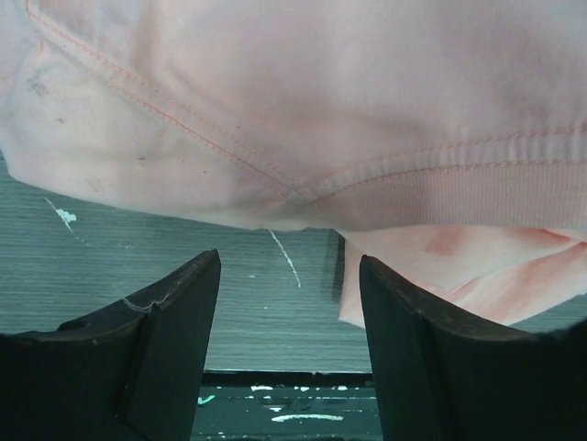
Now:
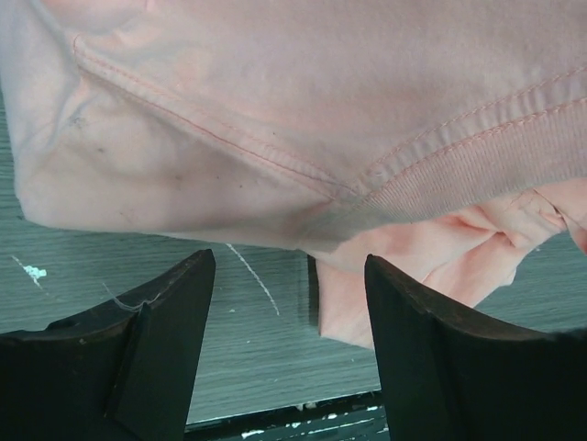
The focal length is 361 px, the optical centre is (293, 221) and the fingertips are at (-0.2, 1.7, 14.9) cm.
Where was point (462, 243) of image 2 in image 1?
[529, 251]
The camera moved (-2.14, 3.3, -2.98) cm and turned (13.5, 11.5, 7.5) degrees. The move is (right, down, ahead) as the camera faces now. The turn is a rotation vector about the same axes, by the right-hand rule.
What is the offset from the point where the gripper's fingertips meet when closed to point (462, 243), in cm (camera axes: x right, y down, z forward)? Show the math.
In image 1: (529, 251)
Lens distortion: small
With the camera's turn undone = (529, 251) rotated by (-13.5, -11.5, -7.5) degrees = (450, 307)
Parallax in y = 307 − 243 = 64 px
Pixels from centre = 307 − 221 = 86 px
Depth = (focal length × move down − pixels from centre × move ahead) / parallax = (361 × 3.3 − 86 × (-2.98)) / 64 = (1191.3 − (-256.28)) / 64 = 1447.58 / 64 = 22.6 cm
Right of the camera = (x − centre x) × depth / focal length = (462 − 293) × 22.6 / 361 = 10.6 cm
Down from the camera = (y − centre y) × depth / focal length = (243 − 221) × 22.6 / 361 = 1.4 cm
From the fingertips = (right, down, depth) − fingertips = (10.6, 1.4, 22.6) − (-0.2, 1.7, 14.9) = (10.8, -0.3, 7.7) cm
Between the fingers? no
